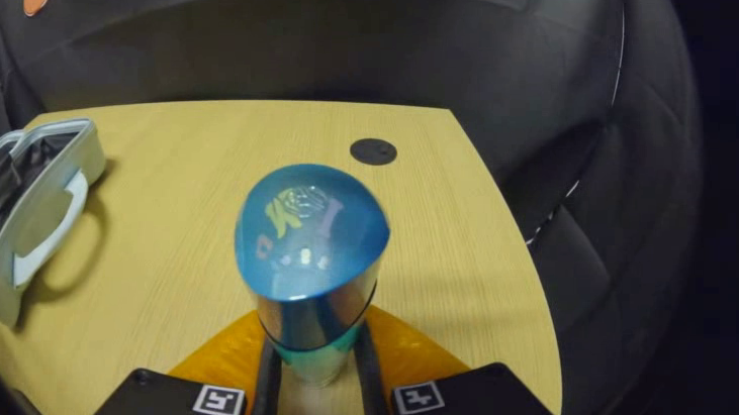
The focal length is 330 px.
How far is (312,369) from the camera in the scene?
0.116 m

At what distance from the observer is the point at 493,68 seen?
534 millimetres

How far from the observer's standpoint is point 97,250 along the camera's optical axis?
0.238 meters

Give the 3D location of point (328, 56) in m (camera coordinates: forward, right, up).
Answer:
(0.509, -0.061, 0.292)

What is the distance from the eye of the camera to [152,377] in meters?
0.070

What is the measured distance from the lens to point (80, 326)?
6.94 inches

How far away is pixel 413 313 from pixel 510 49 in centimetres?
53.6

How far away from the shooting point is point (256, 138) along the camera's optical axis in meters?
0.420

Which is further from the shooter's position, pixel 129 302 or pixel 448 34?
pixel 448 34

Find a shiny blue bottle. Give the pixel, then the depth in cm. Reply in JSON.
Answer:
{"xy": [310, 247], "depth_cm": 6.9}

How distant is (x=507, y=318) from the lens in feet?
0.793

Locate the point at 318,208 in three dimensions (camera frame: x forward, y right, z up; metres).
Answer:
(0.074, -0.011, 0.000)

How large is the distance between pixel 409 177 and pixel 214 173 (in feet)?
0.746

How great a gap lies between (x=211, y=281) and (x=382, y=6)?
0.501 metres

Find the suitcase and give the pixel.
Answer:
[22,217]

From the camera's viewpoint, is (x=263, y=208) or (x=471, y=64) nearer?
(x=263, y=208)

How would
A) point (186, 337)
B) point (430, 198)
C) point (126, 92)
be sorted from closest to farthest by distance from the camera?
point (186, 337)
point (430, 198)
point (126, 92)

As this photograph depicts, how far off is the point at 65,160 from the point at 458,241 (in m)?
0.411

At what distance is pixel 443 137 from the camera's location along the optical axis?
0.463 m
